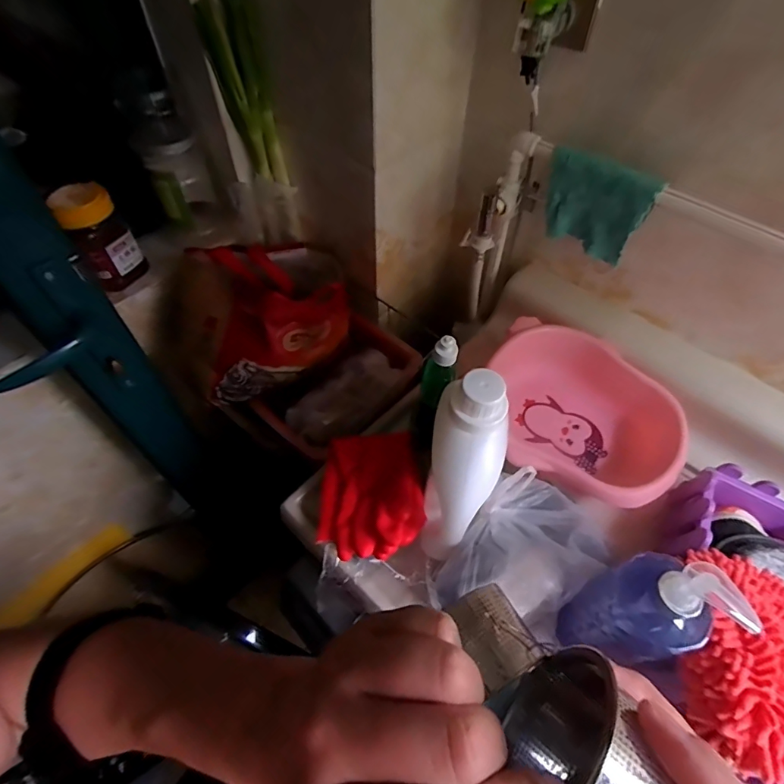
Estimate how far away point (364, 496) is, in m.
0.551
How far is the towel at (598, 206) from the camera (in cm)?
62.0
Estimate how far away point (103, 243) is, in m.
0.672
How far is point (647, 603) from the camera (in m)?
0.394
